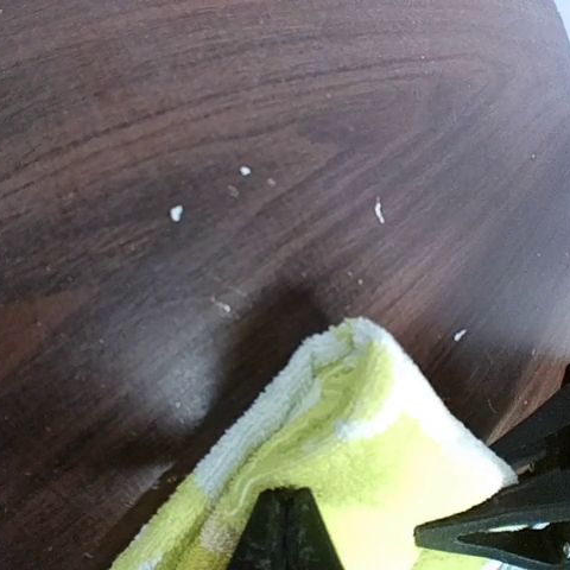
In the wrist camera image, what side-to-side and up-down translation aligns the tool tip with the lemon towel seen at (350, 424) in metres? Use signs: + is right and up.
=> +0.014, +0.029
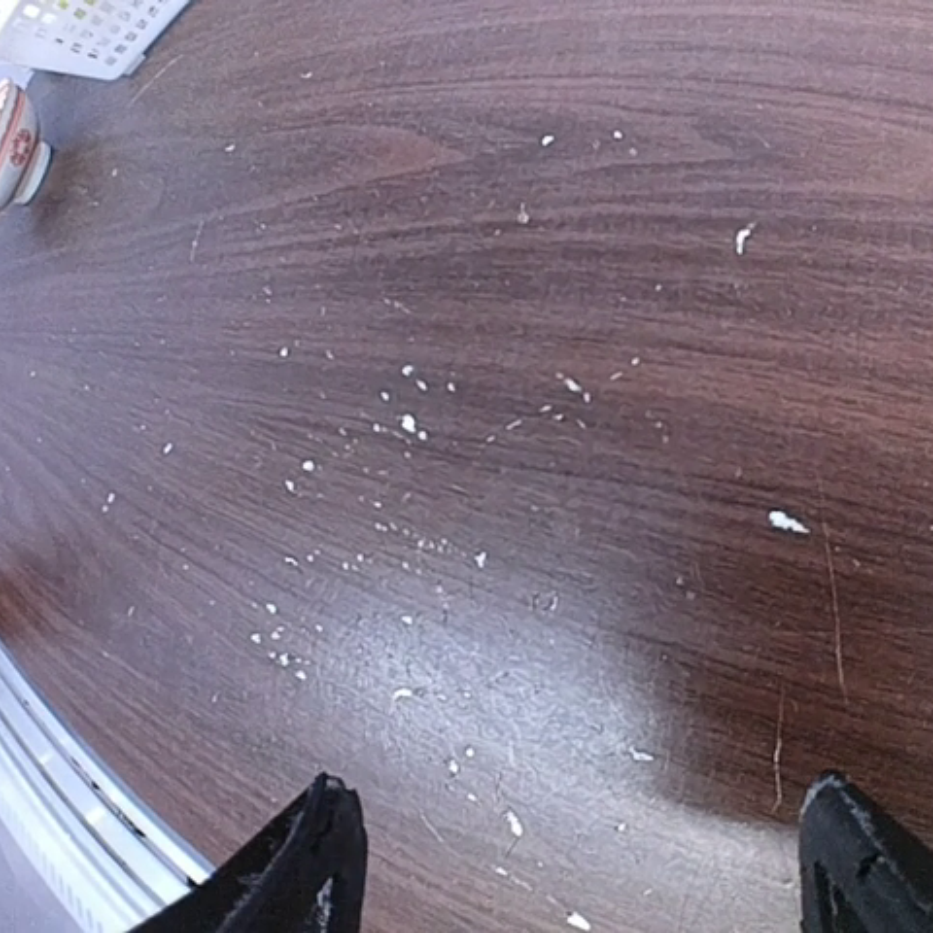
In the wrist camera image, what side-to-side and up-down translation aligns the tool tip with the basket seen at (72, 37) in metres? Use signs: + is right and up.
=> -0.287, +0.211
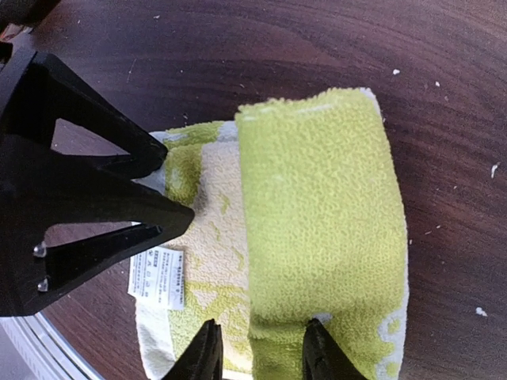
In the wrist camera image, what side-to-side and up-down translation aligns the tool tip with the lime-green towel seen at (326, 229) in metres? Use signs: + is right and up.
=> +0.020, +0.042
